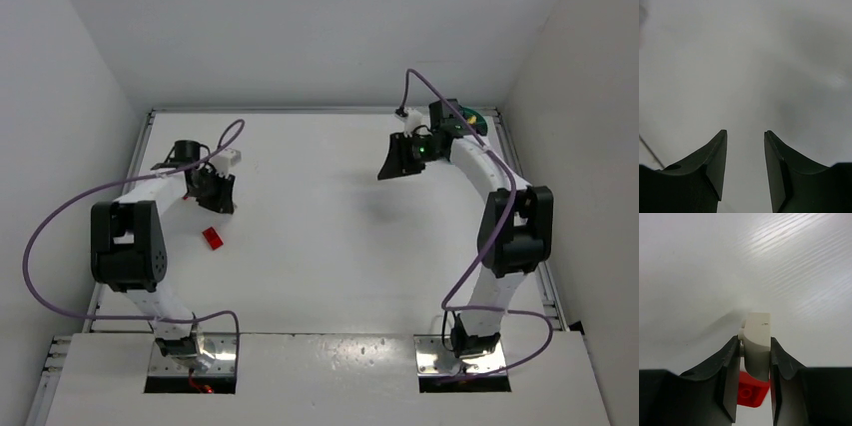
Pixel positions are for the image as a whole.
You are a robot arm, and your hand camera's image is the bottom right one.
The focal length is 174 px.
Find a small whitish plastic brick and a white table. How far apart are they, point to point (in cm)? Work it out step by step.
Small whitish plastic brick: at (758, 332), depth: about 12.6 cm
White table: at (818, 279), depth: about 18.7 cm
Offset in the image plane: about 8.2 cm
Depth offset = 18.7 - 12.6 = 6.1 cm
Distance = sqrt(offset in the image plane^2 + depth offset^2) = sqrt(8.2^2 + 6.1^2) = 10.2 cm
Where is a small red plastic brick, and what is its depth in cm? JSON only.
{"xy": [751, 391], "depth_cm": 18.9}
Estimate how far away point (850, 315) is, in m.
0.208
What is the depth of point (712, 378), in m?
0.062
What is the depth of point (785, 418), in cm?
6.3
